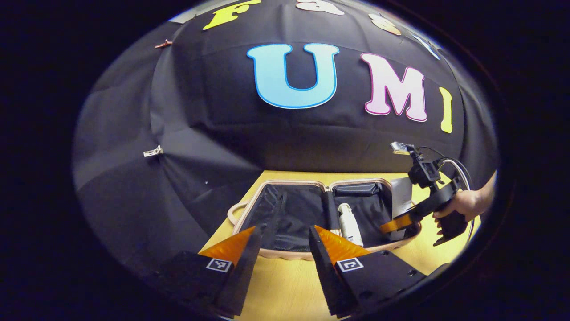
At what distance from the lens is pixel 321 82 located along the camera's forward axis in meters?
0.39

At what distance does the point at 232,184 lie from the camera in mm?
699

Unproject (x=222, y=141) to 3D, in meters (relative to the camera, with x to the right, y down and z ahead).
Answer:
(-0.281, -0.107, 0.572)

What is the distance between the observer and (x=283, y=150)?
23.51 inches

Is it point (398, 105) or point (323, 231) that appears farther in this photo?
point (398, 105)

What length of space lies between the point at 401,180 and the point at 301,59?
49.5 cm

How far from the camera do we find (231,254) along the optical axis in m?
0.08

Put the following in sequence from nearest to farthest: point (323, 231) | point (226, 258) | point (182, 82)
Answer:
point (226, 258) < point (323, 231) < point (182, 82)

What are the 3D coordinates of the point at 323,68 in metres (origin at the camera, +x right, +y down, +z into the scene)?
(0.115, -0.352, 0.366)

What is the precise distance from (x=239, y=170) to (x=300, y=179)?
0.30 metres

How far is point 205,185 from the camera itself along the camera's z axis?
0.61 metres

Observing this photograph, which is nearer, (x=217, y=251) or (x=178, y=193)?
(x=217, y=251)

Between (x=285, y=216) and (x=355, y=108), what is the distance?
0.46 meters

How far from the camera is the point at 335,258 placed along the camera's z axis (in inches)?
2.92

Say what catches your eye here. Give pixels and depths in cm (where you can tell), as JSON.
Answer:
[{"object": "suitcase", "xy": [289, 211], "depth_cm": 38.0}, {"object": "pump bottle", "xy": [349, 224], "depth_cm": 30.0}, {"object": "wooden table", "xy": [285, 285]}]

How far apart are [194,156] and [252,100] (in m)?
0.37

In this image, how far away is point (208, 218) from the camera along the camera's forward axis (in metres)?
0.58

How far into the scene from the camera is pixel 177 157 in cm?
48.9
